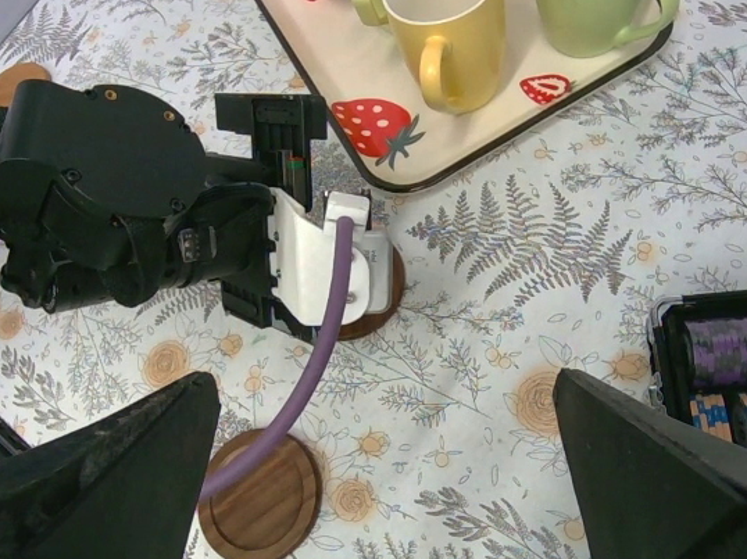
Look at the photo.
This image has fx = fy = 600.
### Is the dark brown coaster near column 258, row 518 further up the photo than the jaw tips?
No.

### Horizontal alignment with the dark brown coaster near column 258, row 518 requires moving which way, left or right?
Left, no doubt.

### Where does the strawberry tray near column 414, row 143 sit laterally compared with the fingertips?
My estimate is 0.8 in right.

